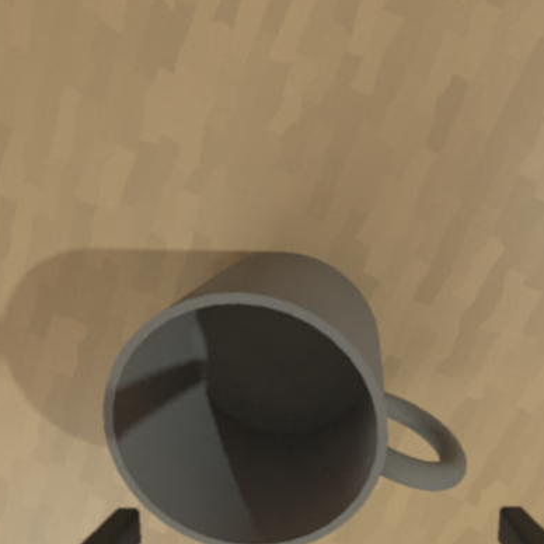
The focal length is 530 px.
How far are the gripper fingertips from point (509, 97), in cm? Distance is 17.4 cm.
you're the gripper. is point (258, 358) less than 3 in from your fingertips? no
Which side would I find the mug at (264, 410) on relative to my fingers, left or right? left
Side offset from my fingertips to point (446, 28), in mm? 47 mm right.
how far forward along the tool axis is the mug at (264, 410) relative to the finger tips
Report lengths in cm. Still 12.4 cm.
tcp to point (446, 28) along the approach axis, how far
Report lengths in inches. About 3.9 in.
